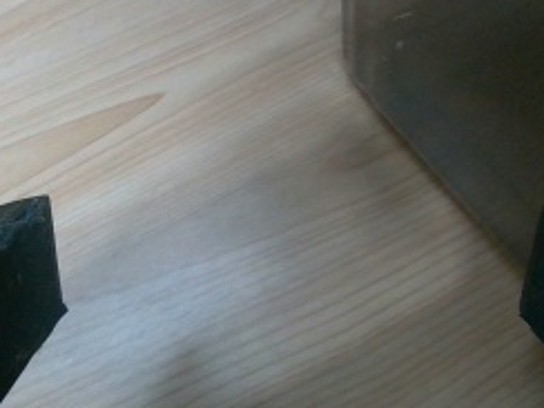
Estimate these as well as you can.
please estimate depth for the spot at pixel column 304, row 99
about 16.1 centimetres

Depth check: is the spot at pixel column 451, row 181 in front of the spot at pixel column 83, row 43 from the camera's point of view?
yes

Going by depth from the camera, is the spot at pixel column 237, row 88 the nearer one relative to the spot at pixel column 415, row 232?
no

For the log: distance between the spot at pixel column 304, row 99 and the spot at pixel column 237, row 88?
about 2.3 centimetres

How far off is the spot at pixel column 373, row 208 from whoever took this picture?
about 14.2 centimetres

